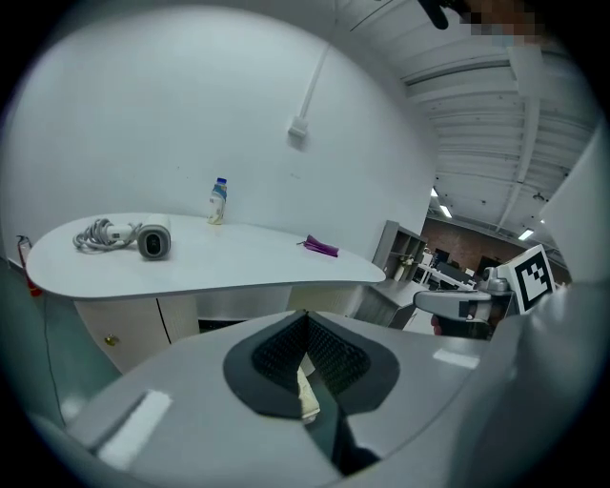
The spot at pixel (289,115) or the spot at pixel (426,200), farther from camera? spot at pixel (426,200)
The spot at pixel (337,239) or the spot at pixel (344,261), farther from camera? spot at pixel (337,239)
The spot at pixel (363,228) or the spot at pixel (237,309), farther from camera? spot at pixel (363,228)
